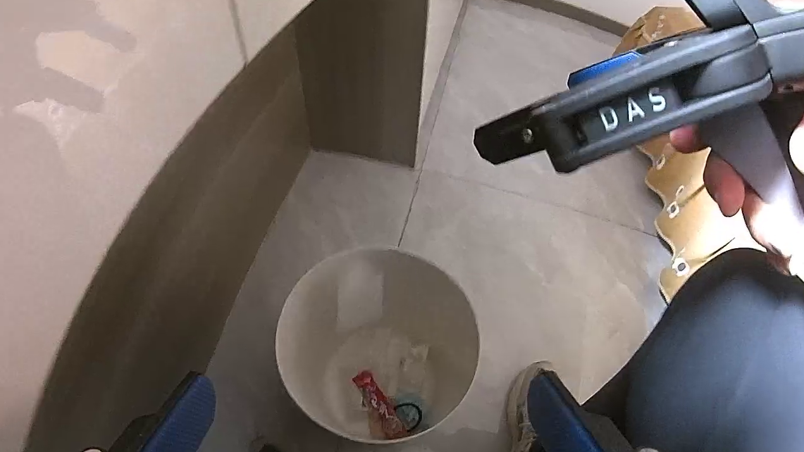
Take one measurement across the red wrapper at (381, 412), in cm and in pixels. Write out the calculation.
Physical size ≈ 12.5 cm
Edge pixels: (358, 373), (396, 438)
Apparent size = √((396 − 358)² + (438 − 373)²) = 75 px
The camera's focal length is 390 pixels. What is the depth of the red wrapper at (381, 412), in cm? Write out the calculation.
Depth = focal length × physical size / apparent size = 390 × 12.5 / 75 = 65.0 cm
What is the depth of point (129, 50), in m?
0.095
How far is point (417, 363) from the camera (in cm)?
65.5
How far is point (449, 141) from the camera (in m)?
0.962
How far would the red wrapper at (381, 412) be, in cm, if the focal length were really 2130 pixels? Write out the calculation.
Depth = focal length × physical size / apparent size = 2130 × 12.5 / 75 = 355.0 cm
